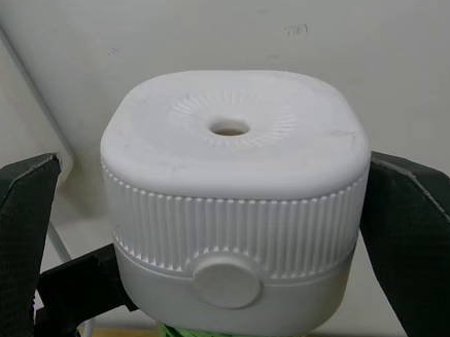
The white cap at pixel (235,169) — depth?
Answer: ~7.1 centimetres
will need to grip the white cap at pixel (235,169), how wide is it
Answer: ~5.0 centimetres
